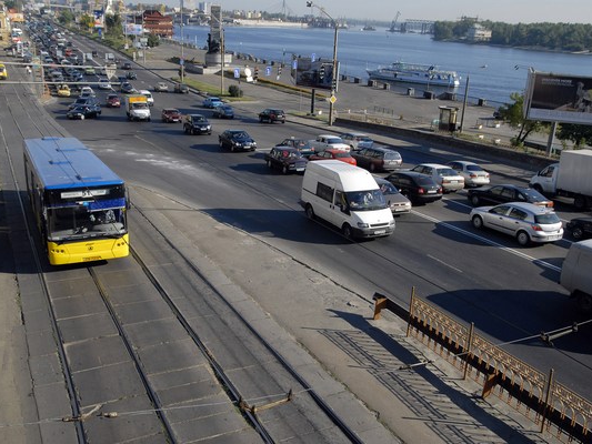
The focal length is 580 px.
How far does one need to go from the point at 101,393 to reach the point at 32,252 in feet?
28.3

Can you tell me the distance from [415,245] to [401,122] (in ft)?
129

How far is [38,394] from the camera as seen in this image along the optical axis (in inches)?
408

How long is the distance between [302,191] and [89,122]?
31.8 metres

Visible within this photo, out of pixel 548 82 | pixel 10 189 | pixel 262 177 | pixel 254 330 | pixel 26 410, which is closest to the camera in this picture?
pixel 26 410

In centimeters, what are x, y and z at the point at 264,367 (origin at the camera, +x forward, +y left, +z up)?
(1157, 63, -294)

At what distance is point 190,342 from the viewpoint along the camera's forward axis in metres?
12.5

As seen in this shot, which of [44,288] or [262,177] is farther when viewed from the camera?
[262,177]

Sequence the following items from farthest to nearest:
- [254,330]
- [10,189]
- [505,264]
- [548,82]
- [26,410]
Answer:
[548,82] > [10,189] > [505,264] > [254,330] > [26,410]

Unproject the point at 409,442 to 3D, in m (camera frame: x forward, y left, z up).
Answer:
(9.53, -1.87, -3.65)

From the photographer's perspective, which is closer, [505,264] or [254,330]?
[254,330]

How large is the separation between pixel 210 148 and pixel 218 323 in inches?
1046

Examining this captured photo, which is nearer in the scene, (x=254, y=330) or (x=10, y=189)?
(x=254, y=330)

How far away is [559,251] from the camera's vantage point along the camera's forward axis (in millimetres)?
20251

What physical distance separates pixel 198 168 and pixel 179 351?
21.1 metres

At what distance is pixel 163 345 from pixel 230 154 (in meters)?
25.1

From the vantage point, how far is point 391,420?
397 inches

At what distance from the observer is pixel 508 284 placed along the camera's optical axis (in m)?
17.0

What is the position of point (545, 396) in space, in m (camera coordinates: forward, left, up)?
(10.12, -4.39, -3.07)

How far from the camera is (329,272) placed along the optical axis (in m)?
17.3

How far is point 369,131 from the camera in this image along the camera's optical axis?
49.3 meters

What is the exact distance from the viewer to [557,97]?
3583cm

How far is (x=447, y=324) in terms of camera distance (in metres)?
12.4
